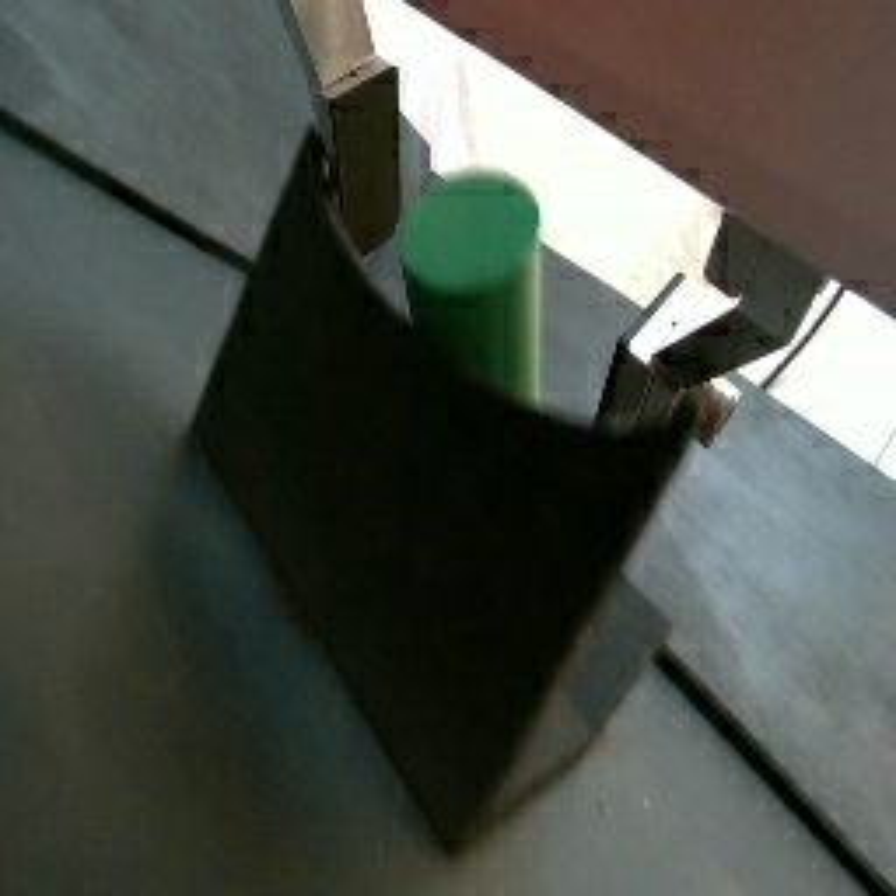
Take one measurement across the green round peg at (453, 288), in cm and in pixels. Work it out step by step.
Physical size ≈ 2.9 cm
Endpoints: (407, 288), (537, 288)
Apparent size = 537 − 407 = 130 px
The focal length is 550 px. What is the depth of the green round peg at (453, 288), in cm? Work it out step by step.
Distance from the camera = focal length × physical size ÷ apparent size = 550 × 2.9 ÷ 130 = 12.3 cm
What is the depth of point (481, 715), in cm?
10.4
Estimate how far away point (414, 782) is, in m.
0.108
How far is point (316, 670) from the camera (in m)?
0.117
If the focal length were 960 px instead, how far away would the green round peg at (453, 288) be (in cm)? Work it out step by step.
Distance from the camera = focal length × physical size ÷ apparent size = 960 × 2.9 ÷ 130 = 21.4 cm
